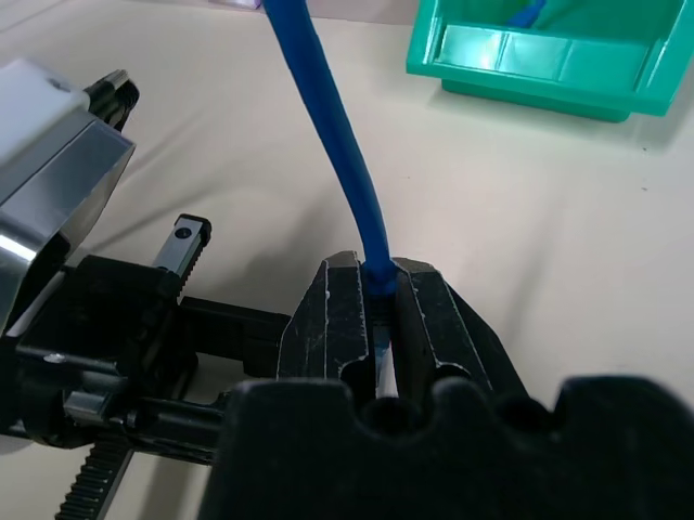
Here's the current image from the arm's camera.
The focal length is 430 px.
the camera and the point at (x=530, y=338) less than 2.8 inches apart?
no
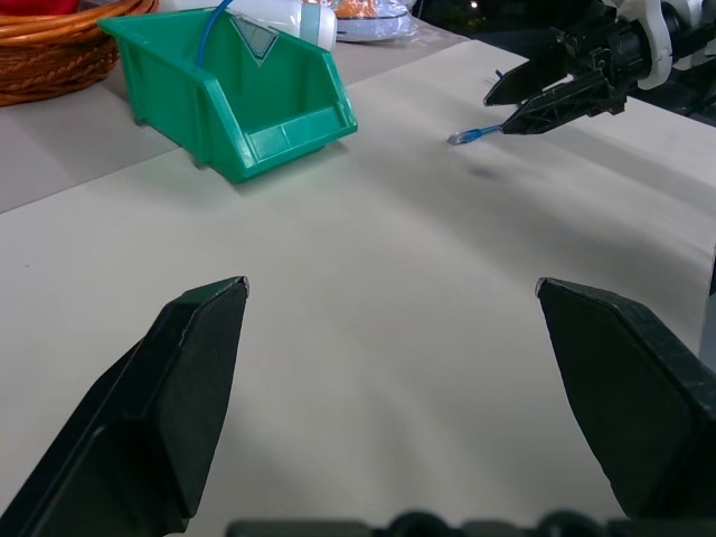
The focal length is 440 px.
the camera and the point at (x=341, y=366) less than 10 inches apart?
yes
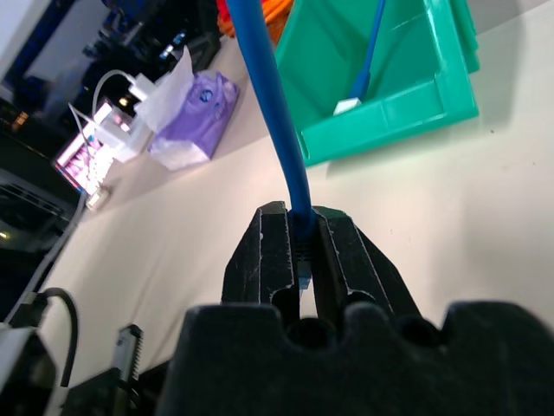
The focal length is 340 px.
the camera and the point at (x=316, y=94) less than 7 inches apart?
no
